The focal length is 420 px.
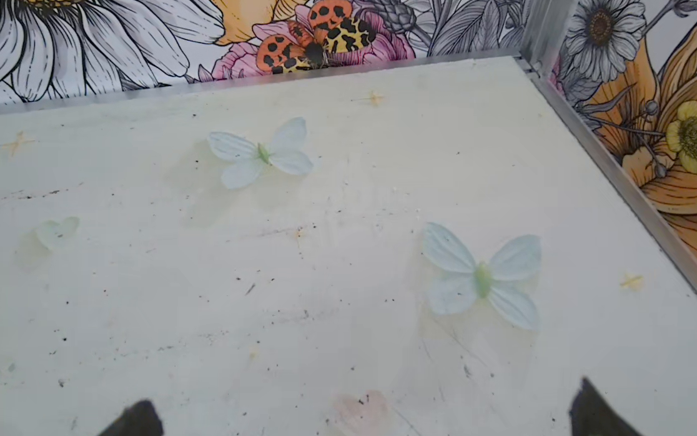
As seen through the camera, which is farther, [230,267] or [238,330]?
[230,267]

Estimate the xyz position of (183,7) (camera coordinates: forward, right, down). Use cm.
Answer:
(45.7, -18.2, -21.9)

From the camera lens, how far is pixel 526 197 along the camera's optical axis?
392mm

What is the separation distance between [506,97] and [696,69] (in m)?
0.177

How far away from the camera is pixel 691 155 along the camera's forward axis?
38.8 centimetres

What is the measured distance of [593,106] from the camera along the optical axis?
0.504m

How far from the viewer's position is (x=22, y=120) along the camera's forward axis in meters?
0.460

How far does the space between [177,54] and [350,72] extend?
20.8cm

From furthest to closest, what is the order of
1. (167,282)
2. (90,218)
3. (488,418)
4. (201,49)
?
(201,49), (90,218), (167,282), (488,418)

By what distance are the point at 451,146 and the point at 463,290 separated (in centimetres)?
15.6

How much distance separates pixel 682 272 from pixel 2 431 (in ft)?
1.673

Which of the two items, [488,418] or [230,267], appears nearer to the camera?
[488,418]

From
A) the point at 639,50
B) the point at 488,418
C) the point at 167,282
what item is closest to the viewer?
the point at 488,418

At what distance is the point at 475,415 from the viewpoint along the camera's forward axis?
11.32 inches

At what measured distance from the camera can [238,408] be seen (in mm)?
293

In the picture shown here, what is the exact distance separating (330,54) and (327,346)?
1.188 ft

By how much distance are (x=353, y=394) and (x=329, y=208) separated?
151 millimetres

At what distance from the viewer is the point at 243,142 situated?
17.24 inches

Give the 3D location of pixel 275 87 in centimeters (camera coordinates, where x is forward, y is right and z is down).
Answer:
(49.1, -8.5, -14.5)

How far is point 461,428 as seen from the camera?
28.3 centimetres

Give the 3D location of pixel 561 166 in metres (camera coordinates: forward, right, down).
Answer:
(0.416, 0.218, -0.049)

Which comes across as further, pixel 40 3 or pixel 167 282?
pixel 40 3

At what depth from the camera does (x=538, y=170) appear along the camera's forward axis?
1.350 ft
